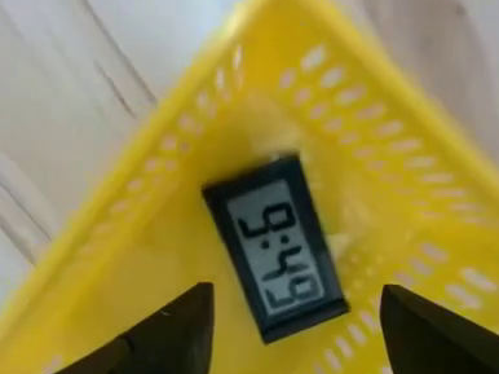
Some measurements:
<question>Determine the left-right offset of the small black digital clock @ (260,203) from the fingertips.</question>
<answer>10 mm to the left</answer>
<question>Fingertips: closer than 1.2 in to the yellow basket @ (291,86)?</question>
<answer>No</answer>
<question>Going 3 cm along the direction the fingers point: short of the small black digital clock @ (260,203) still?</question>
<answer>Yes</answer>
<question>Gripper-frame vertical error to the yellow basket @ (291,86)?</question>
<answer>52 mm up</answer>
